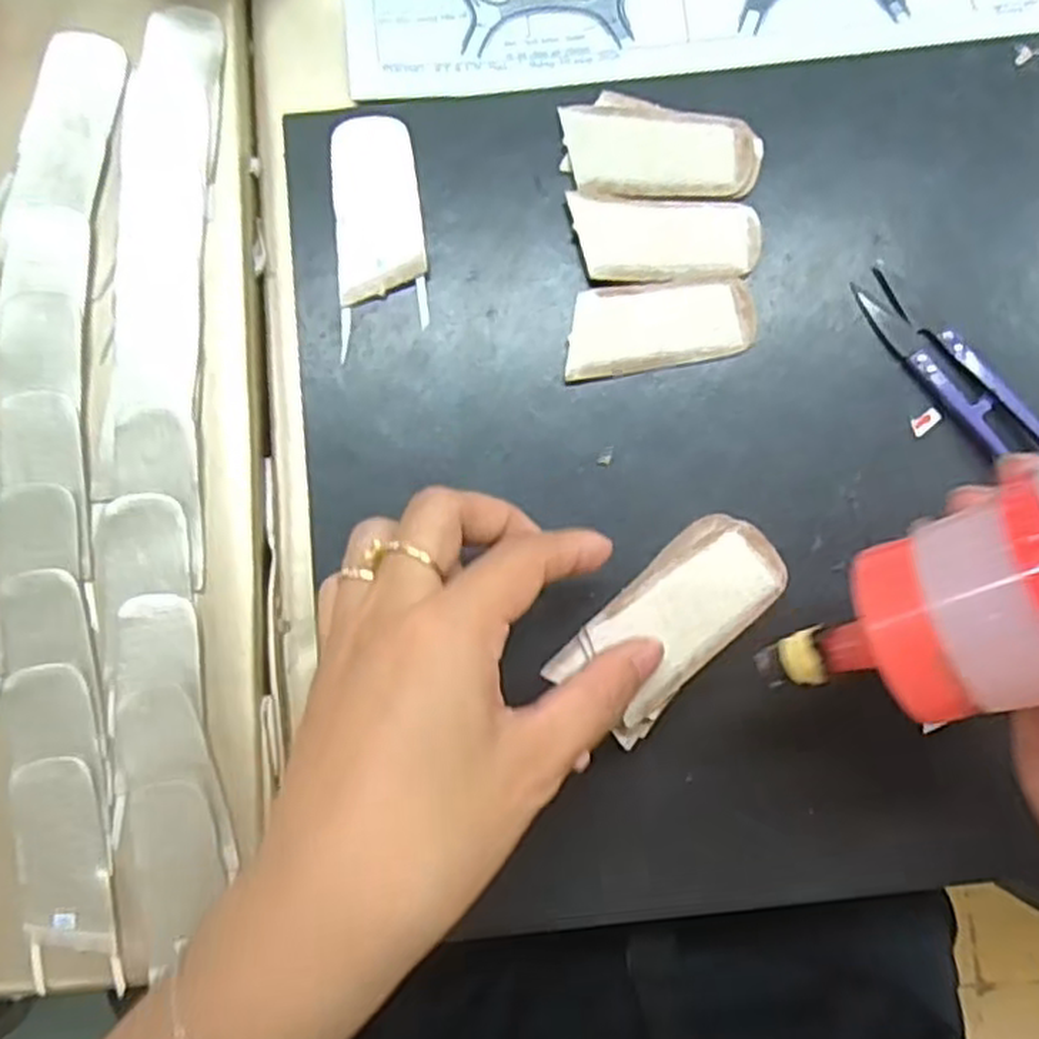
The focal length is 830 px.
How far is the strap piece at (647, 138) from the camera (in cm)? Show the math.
Opposite edges: (562, 142), (763, 151)
Real size ~ 7.4 cm
Size in the image = sqrt((763 - 562)**2 + (151 - 142)**2) = 201 px
Distance = focal length * real size / size in the image = 830 * 7.4 / 201 = 30.6 cm
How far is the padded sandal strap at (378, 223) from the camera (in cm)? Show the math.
Opposite edges: (334, 128), (347, 356)
Real size ~ 8.4 cm
Size in the image = sqrt((347 - 334)**2 + (356 - 128)**2) = 228 px
Distance = focal length * real size / size in the image = 830 * 8.4 / 228 = 30.6 cm
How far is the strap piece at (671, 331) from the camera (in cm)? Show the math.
Opposite edges: (567, 339), (754, 313)
Real size ~ 6.9 cm
Size in the image = sqrt((754 - 567)**2 + (339 - 313)**2) = 189 px
Distance = focal length * real size / size in the image = 830 * 6.9 / 189 = 30.3 cm
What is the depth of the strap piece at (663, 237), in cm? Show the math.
Opposite edges: (573, 231), (762, 243)
Real size ~ 6.9 cm
Size in the image = sqrt((762 - 573)**2 + (243 - 231)**2) = 189 px
Distance = focal length * real size / size in the image = 830 * 6.9 / 189 = 30.3 cm
